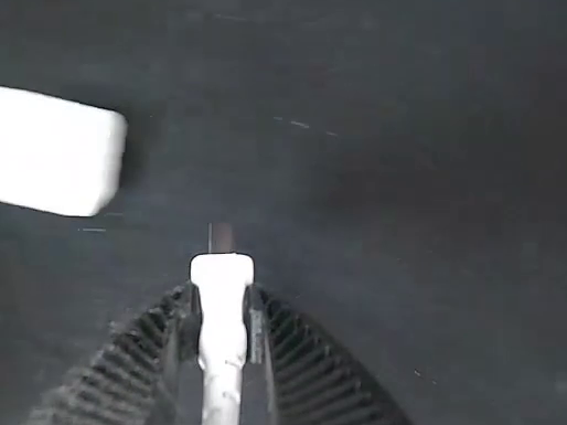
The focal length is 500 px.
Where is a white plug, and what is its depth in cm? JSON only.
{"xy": [9, 146], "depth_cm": 14.0}
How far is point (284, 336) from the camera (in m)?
0.110
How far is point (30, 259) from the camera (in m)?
0.179
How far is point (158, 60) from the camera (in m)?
0.148
